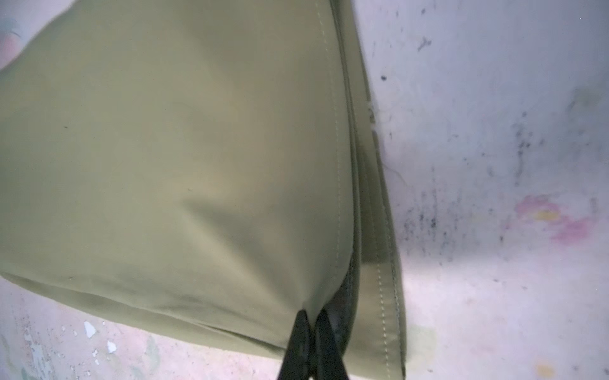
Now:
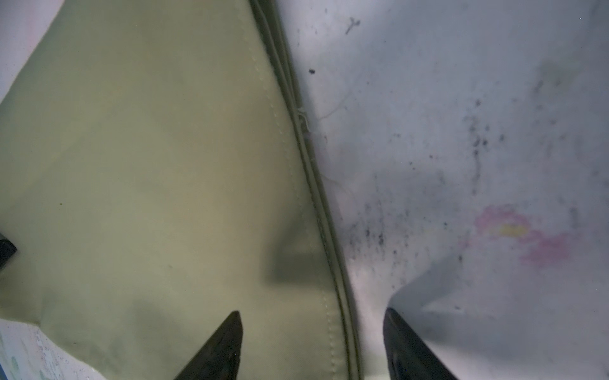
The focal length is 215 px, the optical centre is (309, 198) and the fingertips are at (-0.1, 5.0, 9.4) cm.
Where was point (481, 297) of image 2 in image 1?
[516, 271]
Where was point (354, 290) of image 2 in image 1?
[404, 267]
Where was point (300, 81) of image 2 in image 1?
[372, 84]
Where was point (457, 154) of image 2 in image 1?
[504, 153]
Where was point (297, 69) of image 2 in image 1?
[370, 75]
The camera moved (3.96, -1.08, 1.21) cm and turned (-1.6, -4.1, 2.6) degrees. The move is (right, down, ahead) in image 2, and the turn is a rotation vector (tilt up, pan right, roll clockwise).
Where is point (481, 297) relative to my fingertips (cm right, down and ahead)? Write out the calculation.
In image 1: (516, 271)
Lens distortion: small
With the camera's turn undone = (516, 271) rotated by (1.6, 4.1, -2.6) degrees = (549, 259)
Shift in x = 549 - 481 = 68 px
Pixels from centre = 549 - 309 = 240 px
Depth = (focal length * move right - pixels from centre * move ahead) / shift = (215 * 3.96 - 240 * 1.21) / 68 = (851.4 - 290.4) / 68 = 561 / 68 = 8.2 cm
Right of the camera ~ 6.6 cm
Down from the camera ~ 3.6 cm
Offset = (right, down, depth) - fingertips = (6.6, 3.6, 8.2) - (-0.1, 5.0, 9.4) = (6.7, -1.4, -1.2) cm
Between the fingers? no
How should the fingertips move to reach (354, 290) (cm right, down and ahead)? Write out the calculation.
In image 1: (404, 267)
Lens distortion: small
With the camera's turn undone = (404, 267) rotated by (1.6, 4.1, -2.6) degrees = (425, 258)
Shift in x = 425 - 354 = 71 px
Pixels from centre = 425 - 309 = 116 px
Depth = (focal length * move right - pixels from centre * move ahead) / shift = (215 * 3.96 - 116 * 1.21) / 71 = (851.4 - 140.36) / 71 = 711.04 / 71 = 10.0 cm
Right of the camera ~ 2.1 cm
Down from the camera ~ 4.0 cm
Offset = (right, down, depth) - fingertips = (2.1, 4.0, 10.0) - (-0.1, 5.0, 9.4) = (2.2, -1.0, 0.6) cm
Between the fingers? maybe
